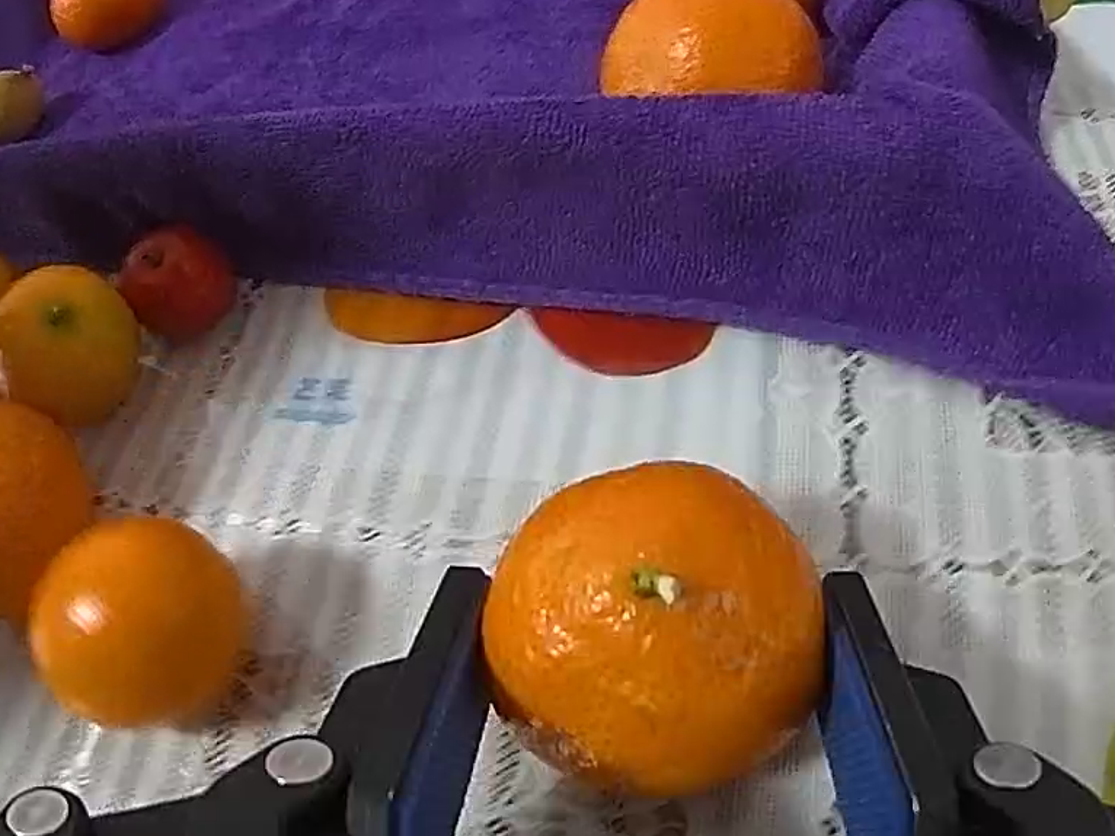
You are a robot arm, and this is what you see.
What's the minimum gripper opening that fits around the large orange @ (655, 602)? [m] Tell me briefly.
Just about 0.040 meters.
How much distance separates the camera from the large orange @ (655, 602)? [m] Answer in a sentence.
The camera is 0.096 meters from the large orange @ (655, 602).
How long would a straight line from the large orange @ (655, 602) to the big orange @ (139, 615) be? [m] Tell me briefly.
Estimated: 0.074 meters.
